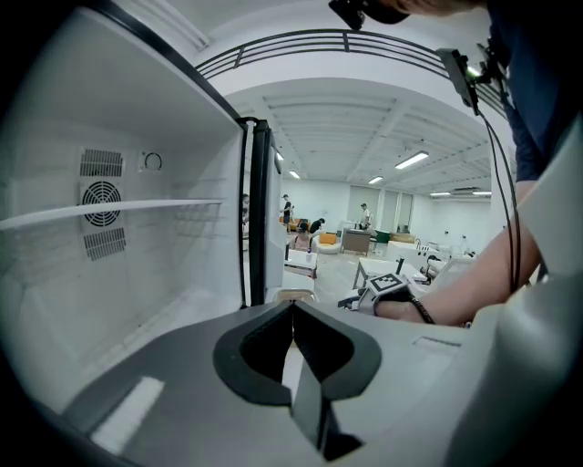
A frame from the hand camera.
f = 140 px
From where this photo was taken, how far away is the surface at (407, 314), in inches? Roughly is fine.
6 inches
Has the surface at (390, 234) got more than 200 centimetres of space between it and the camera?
yes
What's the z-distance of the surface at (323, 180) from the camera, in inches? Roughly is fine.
166 inches
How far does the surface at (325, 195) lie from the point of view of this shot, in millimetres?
4265 millimetres
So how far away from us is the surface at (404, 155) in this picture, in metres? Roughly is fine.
2.49 metres
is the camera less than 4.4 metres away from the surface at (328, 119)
yes
